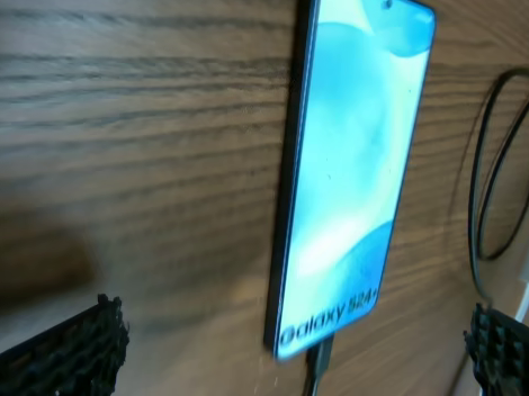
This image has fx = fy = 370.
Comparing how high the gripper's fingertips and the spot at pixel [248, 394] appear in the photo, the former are higher.
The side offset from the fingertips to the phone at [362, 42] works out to 24 mm to the right.
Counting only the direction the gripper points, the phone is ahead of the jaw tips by 77 mm.
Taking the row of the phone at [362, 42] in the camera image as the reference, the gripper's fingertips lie below it.
